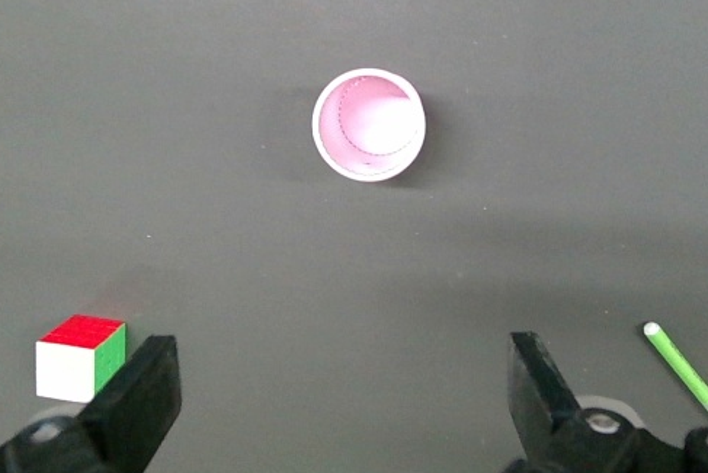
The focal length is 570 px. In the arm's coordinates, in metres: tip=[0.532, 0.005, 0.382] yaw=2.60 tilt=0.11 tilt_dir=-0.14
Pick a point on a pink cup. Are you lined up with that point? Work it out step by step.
Pink cup: at (368, 118)
Going straight down, the gripper lands at: (411, 169)
Offset right in the picture ≈ -0.040 m
Offset up in the picture ≈ 0.049 m
Picture right, in the arm's axes = (cos(yaw), sin(yaw)) = (cos(2.60), sin(2.60)) = (-0.857, 0.516)
Picture up, in the arm's axes = (-sin(yaw), cos(yaw)) = (-0.516, -0.857)
Move = offset right × picture right + offset up × picture up = -0.040 × (-0.857, 0.516) + 0.049 × (-0.516, -0.857) = (0.009, -0.063) m
New position = tip + move = (0.532, 0.005) + (0.009, -0.063) = (0.541, -0.058) m
Distance to move = √(0.009² + (-0.063)²) = 0.064 m
Lined up (within 0.02 m)? 0.064 ≥ 0.02, so no
